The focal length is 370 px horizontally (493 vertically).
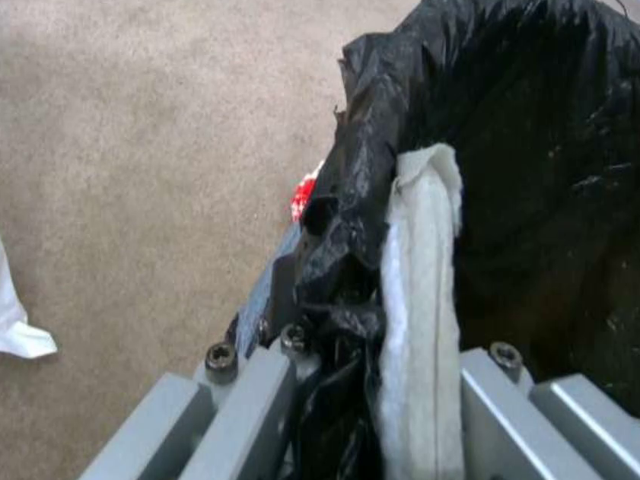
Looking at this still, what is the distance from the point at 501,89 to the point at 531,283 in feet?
0.294

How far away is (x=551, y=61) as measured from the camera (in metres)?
0.155

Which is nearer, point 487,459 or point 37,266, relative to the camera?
point 487,459

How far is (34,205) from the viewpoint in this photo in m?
0.526

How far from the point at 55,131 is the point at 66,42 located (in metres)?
0.227

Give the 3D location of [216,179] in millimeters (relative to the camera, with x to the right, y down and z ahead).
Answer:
(-177, -77, 635)

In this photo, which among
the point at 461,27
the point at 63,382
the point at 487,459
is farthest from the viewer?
the point at 63,382

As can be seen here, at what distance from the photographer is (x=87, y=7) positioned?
83.5cm

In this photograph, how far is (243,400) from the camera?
7.9 cm

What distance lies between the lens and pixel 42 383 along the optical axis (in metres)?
0.403

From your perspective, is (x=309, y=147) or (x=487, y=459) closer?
(x=487, y=459)

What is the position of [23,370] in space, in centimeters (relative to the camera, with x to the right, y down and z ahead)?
(-33.7, 11.1, 40.5)

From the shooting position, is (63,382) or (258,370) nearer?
(258,370)

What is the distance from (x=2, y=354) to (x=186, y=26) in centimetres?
67.4

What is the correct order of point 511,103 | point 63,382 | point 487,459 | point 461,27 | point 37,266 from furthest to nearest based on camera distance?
point 37,266
point 63,382
point 511,103
point 461,27
point 487,459

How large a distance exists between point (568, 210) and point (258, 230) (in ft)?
1.518

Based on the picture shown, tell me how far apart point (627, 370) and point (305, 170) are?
556 mm

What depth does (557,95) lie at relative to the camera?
0.163 m

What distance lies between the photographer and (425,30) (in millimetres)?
124

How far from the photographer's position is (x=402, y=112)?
0.365 feet

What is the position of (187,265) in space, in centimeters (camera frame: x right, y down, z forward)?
(-19.0, 2.7, 52.9)

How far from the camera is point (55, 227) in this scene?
0.513 m
